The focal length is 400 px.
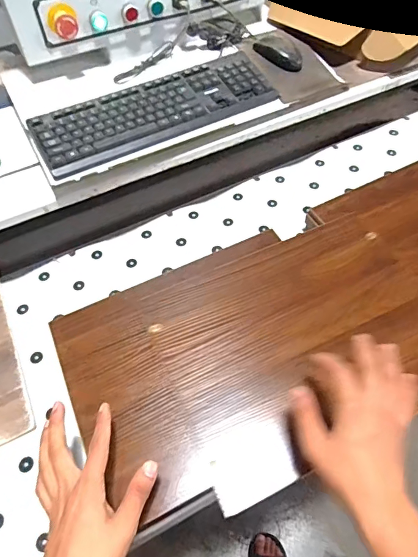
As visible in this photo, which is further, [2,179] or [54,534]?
[2,179]

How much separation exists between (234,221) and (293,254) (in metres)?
0.196

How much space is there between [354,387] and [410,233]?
1.234ft

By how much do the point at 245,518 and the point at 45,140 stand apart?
128.8 cm

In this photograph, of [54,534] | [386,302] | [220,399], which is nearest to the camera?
[54,534]

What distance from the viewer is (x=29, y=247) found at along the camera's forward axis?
1097mm

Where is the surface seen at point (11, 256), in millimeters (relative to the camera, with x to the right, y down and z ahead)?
(-528, -60, 1081)

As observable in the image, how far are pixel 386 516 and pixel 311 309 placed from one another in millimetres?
273

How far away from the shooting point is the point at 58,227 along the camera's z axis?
1121 millimetres

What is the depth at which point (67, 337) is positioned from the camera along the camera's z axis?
58.0 cm

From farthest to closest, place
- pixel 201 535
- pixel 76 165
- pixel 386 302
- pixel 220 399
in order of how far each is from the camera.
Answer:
pixel 201 535 → pixel 76 165 → pixel 386 302 → pixel 220 399

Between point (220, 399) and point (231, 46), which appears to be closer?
point (220, 399)

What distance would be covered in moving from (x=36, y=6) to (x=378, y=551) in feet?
2.713

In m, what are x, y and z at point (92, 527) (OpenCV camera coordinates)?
(-0.107, 0.230, 0.373)

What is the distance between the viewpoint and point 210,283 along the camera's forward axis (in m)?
0.596

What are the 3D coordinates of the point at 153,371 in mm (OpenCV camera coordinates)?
(-74, 124, 543)

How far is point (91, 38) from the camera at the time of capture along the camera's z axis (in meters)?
0.701

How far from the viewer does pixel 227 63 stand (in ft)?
2.475

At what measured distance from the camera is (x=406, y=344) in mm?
531

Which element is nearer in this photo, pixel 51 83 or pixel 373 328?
pixel 373 328

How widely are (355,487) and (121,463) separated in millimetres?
265

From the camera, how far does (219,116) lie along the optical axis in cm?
71.2

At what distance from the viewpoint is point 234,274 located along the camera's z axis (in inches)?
23.61
